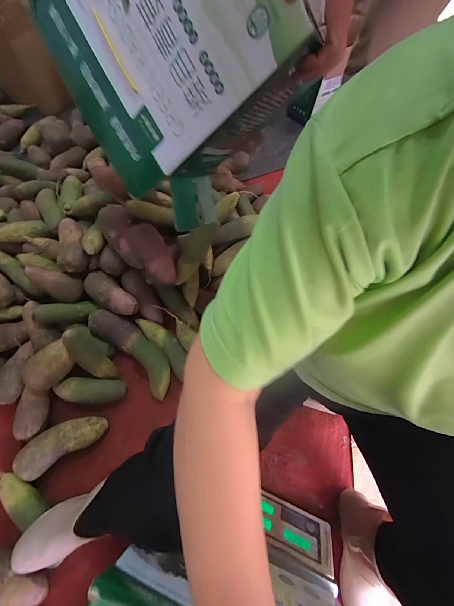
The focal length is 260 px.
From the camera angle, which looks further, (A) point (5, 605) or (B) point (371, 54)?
(B) point (371, 54)

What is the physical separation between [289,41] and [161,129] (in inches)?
8.33

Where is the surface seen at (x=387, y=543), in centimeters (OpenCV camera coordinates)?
(27.6, 41.3, 45.6)

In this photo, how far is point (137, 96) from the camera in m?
0.403

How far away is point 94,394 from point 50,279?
0.316 metres

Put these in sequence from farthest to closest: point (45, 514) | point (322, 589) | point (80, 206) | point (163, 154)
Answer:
1. point (80, 206)
2. point (45, 514)
3. point (322, 589)
4. point (163, 154)

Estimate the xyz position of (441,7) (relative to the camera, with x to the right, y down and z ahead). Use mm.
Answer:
(493, -682, 600)

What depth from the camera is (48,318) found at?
2.256 ft

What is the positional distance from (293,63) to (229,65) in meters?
0.080

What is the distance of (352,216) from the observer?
13.5 centimetres

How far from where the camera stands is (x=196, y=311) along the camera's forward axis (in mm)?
772

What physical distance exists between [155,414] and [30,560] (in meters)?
0.325

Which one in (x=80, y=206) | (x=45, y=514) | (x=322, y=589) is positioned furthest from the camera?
(x=80, y=206)

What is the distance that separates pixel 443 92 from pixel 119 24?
18.43 inches

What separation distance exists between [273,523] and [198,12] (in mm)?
864

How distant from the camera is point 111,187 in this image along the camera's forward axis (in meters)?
0.653

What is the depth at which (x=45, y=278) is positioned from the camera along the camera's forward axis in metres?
0.684

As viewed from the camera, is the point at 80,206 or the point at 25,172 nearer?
the point at 80,206

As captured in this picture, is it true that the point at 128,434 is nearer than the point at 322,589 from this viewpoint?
No

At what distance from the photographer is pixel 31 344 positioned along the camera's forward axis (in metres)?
0.711

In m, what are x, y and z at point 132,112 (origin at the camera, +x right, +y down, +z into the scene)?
(-0.149, -0.300, 0.417)

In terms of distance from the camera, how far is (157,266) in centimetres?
64.0

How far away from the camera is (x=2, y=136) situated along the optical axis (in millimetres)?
1093
